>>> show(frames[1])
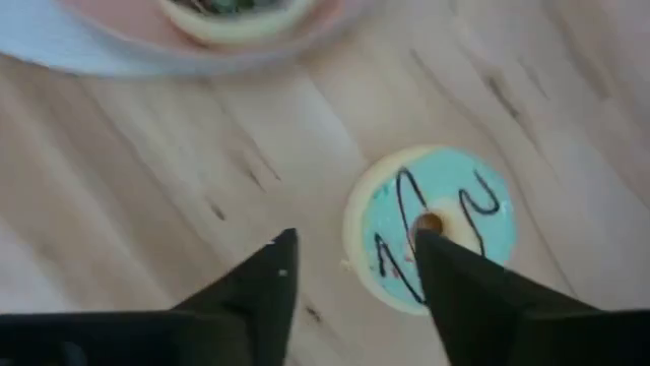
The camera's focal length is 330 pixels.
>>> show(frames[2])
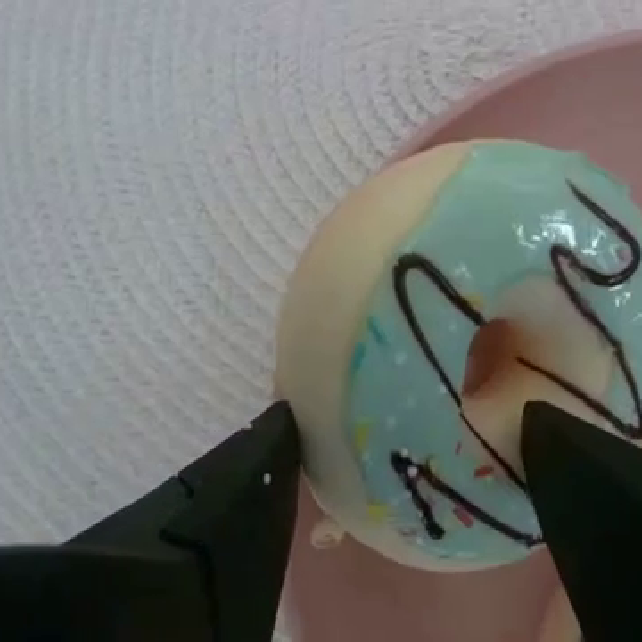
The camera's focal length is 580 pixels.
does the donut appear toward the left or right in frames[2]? right
